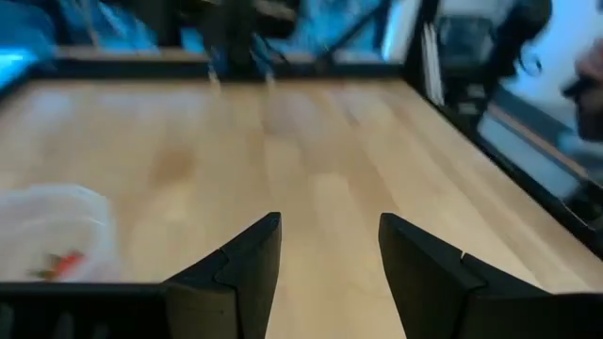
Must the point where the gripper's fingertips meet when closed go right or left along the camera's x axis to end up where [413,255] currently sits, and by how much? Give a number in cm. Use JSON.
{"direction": "right", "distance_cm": 1.8}

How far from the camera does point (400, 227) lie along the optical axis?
89mm

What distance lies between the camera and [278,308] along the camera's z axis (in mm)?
251

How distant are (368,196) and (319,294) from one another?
0.483 ft

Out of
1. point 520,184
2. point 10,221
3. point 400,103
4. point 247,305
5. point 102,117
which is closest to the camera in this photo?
point 247,305

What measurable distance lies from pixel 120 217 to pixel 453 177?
410 mm

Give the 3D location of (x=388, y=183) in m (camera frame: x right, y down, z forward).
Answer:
(0.109, 0.014, 0.395)

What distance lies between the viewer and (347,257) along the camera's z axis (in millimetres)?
297

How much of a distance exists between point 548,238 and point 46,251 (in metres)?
0.486

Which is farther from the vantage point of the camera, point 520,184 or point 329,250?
point 520,184

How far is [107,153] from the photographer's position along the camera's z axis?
39.2 cm

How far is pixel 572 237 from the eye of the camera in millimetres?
344

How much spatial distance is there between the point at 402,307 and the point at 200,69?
60.9 cm

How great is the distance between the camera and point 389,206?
359 millimetres

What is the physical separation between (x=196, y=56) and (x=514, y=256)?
2.121 ft

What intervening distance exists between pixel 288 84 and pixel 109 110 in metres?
0.322

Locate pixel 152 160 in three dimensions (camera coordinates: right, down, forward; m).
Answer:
(-0.195, -0.015, 0.390)

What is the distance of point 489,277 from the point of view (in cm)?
6.2

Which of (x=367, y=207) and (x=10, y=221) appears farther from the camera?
(x=367, y=207)

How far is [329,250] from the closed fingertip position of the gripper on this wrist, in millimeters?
201

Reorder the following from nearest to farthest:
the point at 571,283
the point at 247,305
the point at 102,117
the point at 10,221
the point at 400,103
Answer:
the point at 247,305 → the point at 10,221 → the point at 571,283 → the point at 102,117 → the point at 400,103

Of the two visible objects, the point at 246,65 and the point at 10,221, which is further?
the point at 246,65

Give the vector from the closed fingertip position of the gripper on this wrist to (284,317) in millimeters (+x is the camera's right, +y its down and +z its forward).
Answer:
(-26, 98, 135)

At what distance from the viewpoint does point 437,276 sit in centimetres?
6.7

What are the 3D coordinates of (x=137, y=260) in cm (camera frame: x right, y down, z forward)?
(-15.1, 7.9, 27.4)

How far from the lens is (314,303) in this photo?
0.256 m

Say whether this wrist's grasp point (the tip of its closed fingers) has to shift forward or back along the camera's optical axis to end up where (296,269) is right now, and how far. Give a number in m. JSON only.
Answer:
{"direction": "forward", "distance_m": 0.172}
